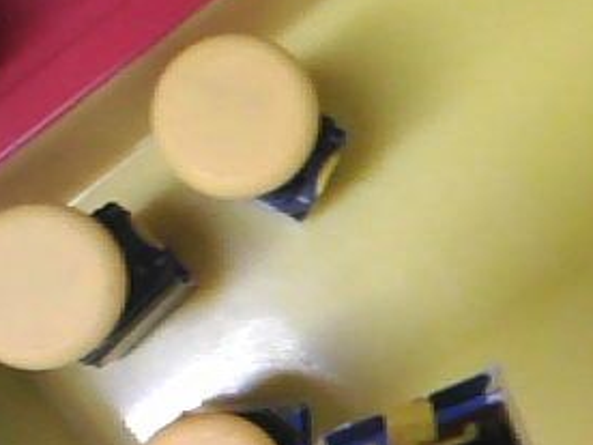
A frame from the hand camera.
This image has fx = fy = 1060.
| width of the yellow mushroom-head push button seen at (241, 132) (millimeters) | 38 |
